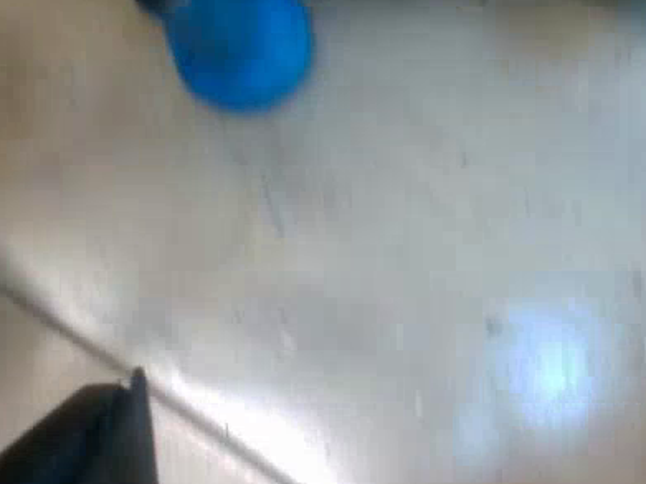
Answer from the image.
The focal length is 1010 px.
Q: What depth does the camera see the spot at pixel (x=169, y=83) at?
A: 0.384 m
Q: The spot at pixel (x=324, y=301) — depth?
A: 0.357 m
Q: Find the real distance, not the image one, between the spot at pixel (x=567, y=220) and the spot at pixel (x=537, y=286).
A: 0.025 m
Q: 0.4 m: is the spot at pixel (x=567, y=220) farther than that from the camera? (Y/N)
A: N
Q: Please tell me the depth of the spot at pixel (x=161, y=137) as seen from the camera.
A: 0.382 m
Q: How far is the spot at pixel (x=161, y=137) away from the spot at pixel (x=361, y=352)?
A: 0.111 m
